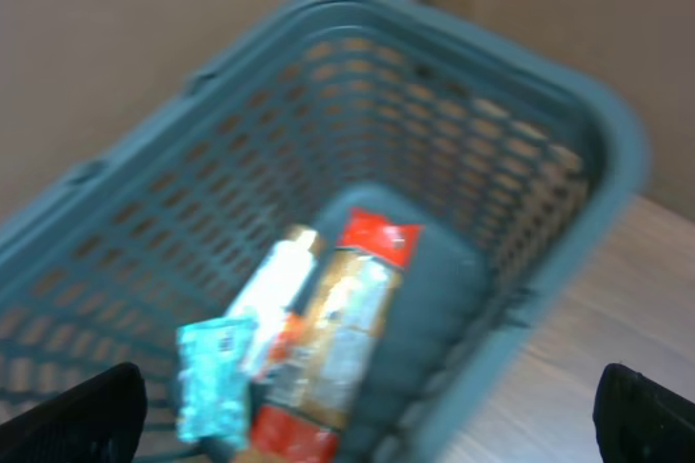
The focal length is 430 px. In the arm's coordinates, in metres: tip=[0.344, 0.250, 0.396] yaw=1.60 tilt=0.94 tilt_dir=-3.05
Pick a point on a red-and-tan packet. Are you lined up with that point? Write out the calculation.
Red-and-tan packet: pixel (342, 309)
Going straight down, the gripper lands at: (389, 443)
Gap right in the picture ≈ -0.050 m
Gap up in the picture ≈ 0.135 m
Picture right, in the arm's axes = (cos(yaw), sin(yaw)) = (cos(1.60), sin(1.60)) = (-0.029, 1.000)
Picture up, in the arm's axes = (-sin(yaw), cos(yaw)) = (-1.000, -0.029)
Move = gap right × picture right + gap up × picture up = -0.050 × (-0.029, 1.000) + 0.135 × (-1.000, -0.029) = (-0.134, -0.054) m
Target = tip + move = (0.344, 0.250) + (-0.134, -0.054) = (0.210, 0.196) m
Length of the move = √((-0.134)² + (-0.054)²) = 0.144 m
Lined up (within 0.02 m)? 0.144 ≥ 0.02, so no
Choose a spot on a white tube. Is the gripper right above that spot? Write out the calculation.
White tube: pixel (273, 279)
Going straight down, the gripper lands at: (389, 443)
Gap right in the picture ≈ -0.129 m
Gap up in the picture ≈ 0.167 m
Picture right, in the arm's axes = (cos(yaw), sin(yaw)) = (cos(1.60), sin(1.60)) = (-0.029, 1.000)
Picture up, in the arm's axes = (-sin(yaw), cos(yaw)) = (-1.000, -0.029)
Move = gap right × picture right + gap up × picture up = -0.129 × (-0.029, 1.000) + 0.167 × (-1.000, -0.029) = (-0.163, -0.134) m
Target = tip + move = (0.344, 0.250) + (-0.163, -0.134) = (0.181, 0.116) m
Length of the move = √((-0.163)² + (-0.134)²) = 0.211 m
Lined up (within 0.02 m)? 0.211 ≥ 0.02, so no
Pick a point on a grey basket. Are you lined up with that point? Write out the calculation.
Grey basket: pixel (507, 92)
Going straight down, the gripper lands at: (389, 443)
Gap right in the picture ≈ 0.095 m
Gap up in the picture ≈ 0.228 m
Picture right, in the arm's axes = (cos(yaw), sin(yaw)) = (cos(1.60), sin(1.60)) = (-0.029, 1.000)
Picture up, in the arm's axes = (-sin(yaw), cos(yaw)) = (-1.000, -0.029)
Move = gap right × picture right + gap up × picture up = 0.095 × (-0.029, 1.000) + 0.228 × (-1.000, -0.029) = (-0.231, 0.088) m
Target = tip + move = (0.344, 0.250) + (-0.231, 0.088) = (0.113, 0.338) m
Length of the move = √((-0.231)² + 0.088²) = 0.247 m
Lined up (within 0.02 m)? 0.247 ≥ 0.02, so no
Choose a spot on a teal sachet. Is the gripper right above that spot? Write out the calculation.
Teal sachet: pixel (211, 375)
Going straight down, the gripper lands at: (389, 443)
Gap right in the picture ≈ -0.177 m
Gap up in the picture ≈ 0.058 m
Picture right, in the arm's axes = (cos(yaw), sin(yaw)) = (cos(1.60), sin(1.60)) = (-0.029, 1.000)
Picture up, in the arm's axes = (-sin(yaw), cos(yaw)) = (-1.000, -0.029)
Move = gap right × picture right + gap up × picture up = -0.177 × (-0.029, 1.000) + 0.058 × (-1.000, -0.029) = (-0.053, -0.179) m
Target = tip + move = (0.344, 0.250) + (-0.053, -0.179) = (0.291, 0.071) m
Length of the move = √((-0.053)² + (-0.179)²) = 0.187 m
Lined up (within 0.02 m)? 0.187 ≥ 0.02, so no
